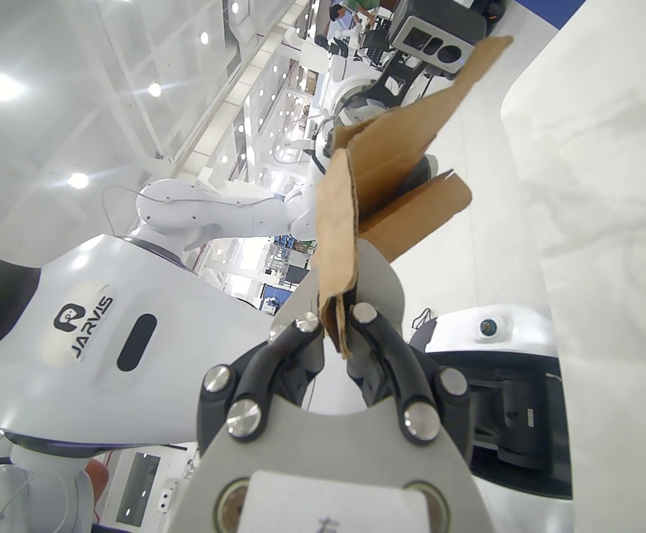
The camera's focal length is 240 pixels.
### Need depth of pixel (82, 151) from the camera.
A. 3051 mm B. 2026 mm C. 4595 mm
A. 3051 mm

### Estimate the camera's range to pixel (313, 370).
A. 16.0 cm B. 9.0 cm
B. 9.0 cm

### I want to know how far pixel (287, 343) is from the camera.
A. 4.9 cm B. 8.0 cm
B. 8.0 cm

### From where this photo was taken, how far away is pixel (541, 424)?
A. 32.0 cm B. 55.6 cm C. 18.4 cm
B. 55.6 cm

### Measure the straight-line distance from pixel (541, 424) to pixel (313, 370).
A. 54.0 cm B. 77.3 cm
B. 77.3 cm

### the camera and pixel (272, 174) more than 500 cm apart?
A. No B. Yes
B. Yes

